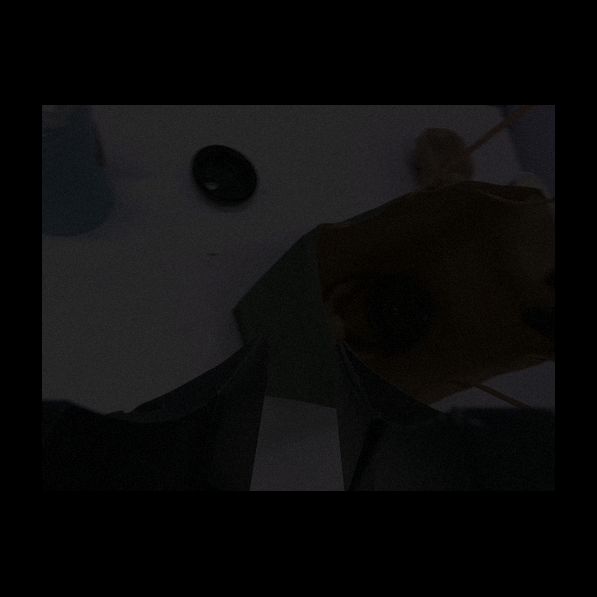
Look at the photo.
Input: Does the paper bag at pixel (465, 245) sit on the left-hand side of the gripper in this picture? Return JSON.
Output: {"result": false}
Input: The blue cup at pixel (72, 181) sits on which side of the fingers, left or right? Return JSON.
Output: {"result": "left"}
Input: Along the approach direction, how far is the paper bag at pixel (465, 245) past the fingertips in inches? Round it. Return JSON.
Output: {"result_in": 7}
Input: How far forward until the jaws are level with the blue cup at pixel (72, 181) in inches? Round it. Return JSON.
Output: {"result_in": 8}
